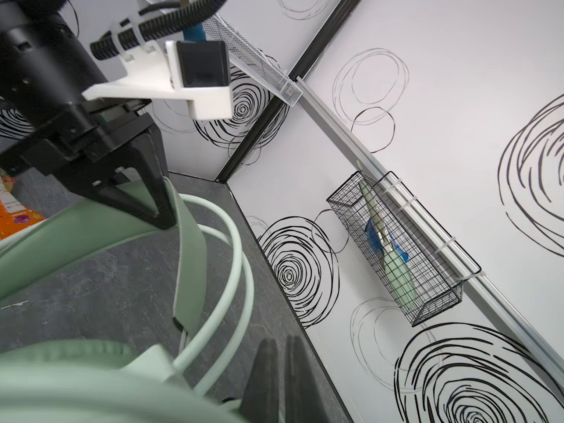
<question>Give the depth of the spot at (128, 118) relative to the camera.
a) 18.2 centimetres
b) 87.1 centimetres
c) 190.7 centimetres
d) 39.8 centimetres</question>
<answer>a</answer>
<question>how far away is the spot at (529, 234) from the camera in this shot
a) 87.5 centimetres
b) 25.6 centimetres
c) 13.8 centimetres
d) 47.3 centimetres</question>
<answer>d</answer>
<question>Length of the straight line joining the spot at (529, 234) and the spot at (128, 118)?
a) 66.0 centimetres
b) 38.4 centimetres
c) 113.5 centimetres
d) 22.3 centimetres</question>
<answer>a</answer>
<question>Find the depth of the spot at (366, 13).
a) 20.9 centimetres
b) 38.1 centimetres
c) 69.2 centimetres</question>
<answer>c</answer>
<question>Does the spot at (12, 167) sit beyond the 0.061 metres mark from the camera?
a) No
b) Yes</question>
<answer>b</answer>
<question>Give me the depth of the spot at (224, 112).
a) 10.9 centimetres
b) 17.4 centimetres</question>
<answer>b</answer>
